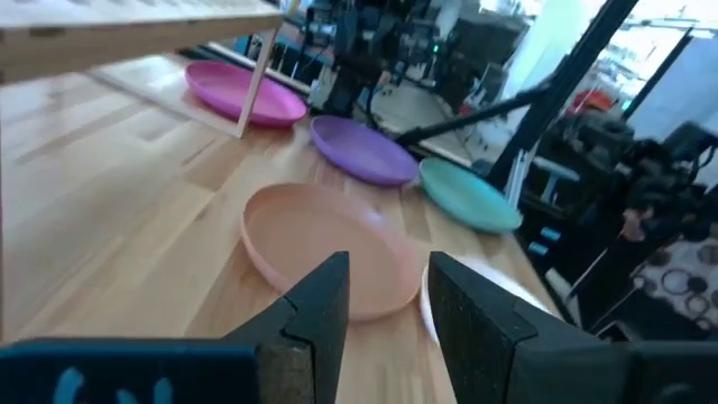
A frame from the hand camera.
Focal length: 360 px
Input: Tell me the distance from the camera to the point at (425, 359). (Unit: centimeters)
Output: 30.6 centimeters
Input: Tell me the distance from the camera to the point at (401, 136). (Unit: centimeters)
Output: 73.4 centimeters
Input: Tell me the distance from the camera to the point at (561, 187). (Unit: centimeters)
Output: 194.8 centimeters
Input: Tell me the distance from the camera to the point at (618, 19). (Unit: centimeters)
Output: 62.7 centimeters
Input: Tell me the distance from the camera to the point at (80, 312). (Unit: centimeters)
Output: 21.7 centimeters
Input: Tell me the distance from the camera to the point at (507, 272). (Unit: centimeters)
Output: 51.2 centimeters
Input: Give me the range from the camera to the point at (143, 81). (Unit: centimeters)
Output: 50.3 centimeters
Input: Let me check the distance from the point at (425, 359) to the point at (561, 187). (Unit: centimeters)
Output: 194.7 centimeters
